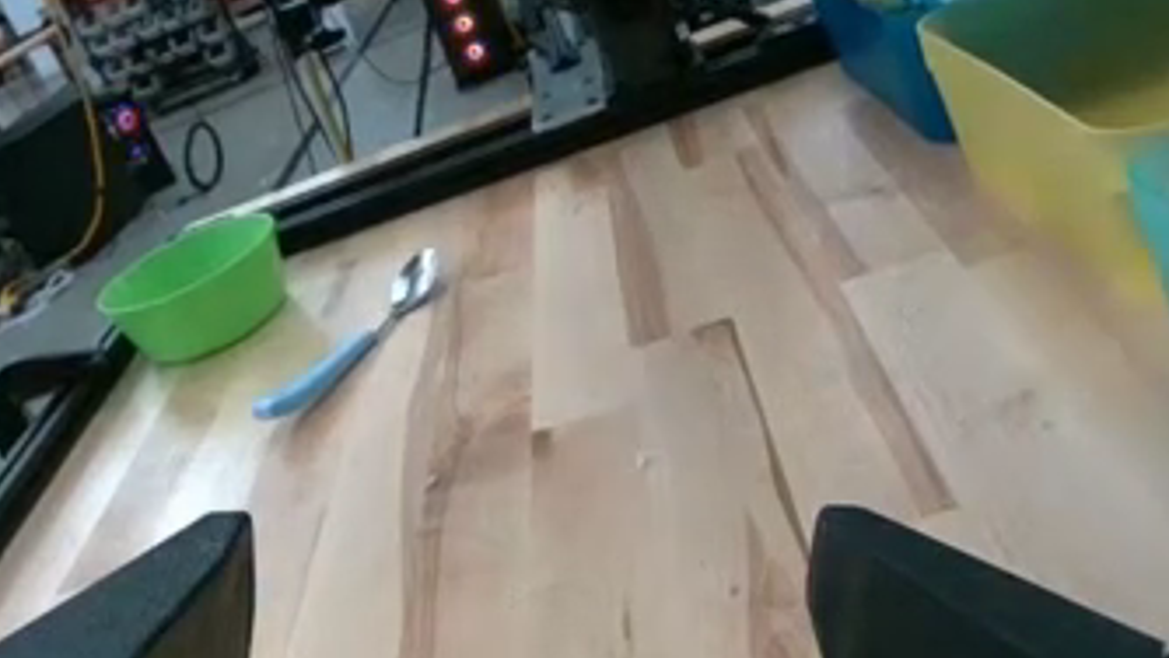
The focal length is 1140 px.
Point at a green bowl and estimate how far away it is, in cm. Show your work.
Location: (190, 299)
Opposite edges: (122, 331), (278, 253)
Size in pixels = √((278 − 122)² + (331 − 253)²) = 174 px
Actual size ≈ 10.7 cm
Depth = focal length × actual size ÷ size in pixels = 1140 × 10.7 ÷ 174 = 70.1 cm
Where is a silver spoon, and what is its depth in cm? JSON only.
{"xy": [414, 278], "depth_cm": 64.2}
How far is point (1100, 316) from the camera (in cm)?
37.9
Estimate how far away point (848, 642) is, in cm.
9.8
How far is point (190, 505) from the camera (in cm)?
52.7
